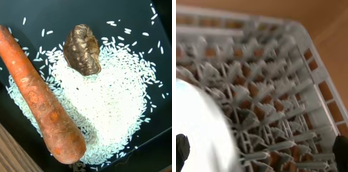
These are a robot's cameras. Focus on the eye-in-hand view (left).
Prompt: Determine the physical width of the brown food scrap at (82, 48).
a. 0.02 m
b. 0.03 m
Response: b

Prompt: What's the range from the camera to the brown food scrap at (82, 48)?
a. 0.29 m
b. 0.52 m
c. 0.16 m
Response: c

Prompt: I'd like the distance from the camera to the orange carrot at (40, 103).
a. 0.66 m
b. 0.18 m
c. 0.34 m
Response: b

